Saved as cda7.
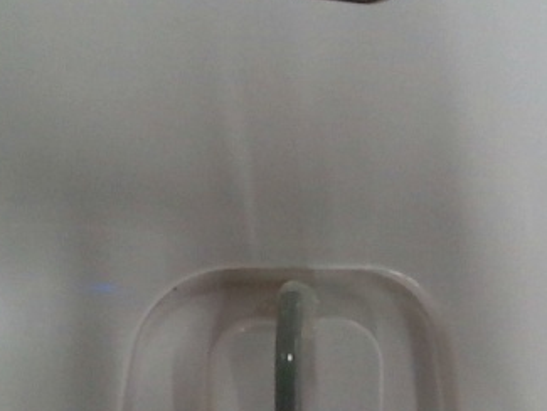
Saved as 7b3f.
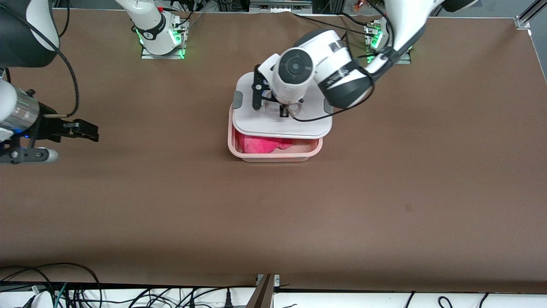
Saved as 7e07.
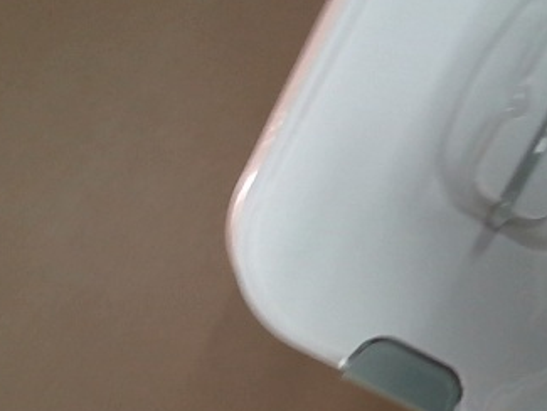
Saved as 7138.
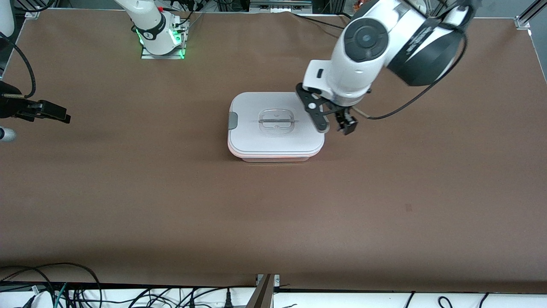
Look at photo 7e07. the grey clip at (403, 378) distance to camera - 317 mm
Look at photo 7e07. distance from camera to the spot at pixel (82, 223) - 434 mm
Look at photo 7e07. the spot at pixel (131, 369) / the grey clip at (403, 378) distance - 209 mm
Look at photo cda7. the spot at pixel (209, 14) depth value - 203 mm
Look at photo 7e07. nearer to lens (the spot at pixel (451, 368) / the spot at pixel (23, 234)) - the spot at pixel (451, 368)
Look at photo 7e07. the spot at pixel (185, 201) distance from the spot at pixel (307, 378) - 148 mm
